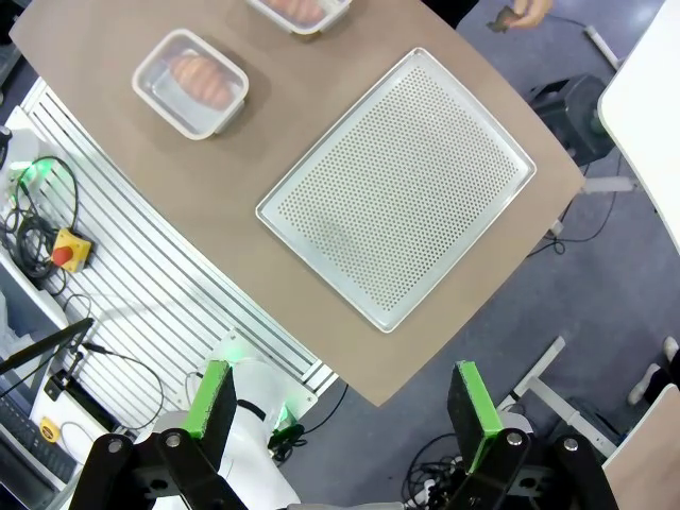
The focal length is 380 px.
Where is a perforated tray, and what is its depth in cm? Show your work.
Position in the image: (397, 190)
Endpoints: (333, 126), (466, 250)
Size in the image = √((466 - 333)² + (250 - 126)²) = 182 px
Actual size ≈ 30.8 cm
Distance = focal length · actual size / size in the image = 380 · 30.8 / 182 = 64.3 cm
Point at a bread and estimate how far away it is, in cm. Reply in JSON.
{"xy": [199, 74], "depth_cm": 53.9}
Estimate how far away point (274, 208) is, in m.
0.619
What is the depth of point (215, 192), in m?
0.612
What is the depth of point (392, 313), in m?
0.649
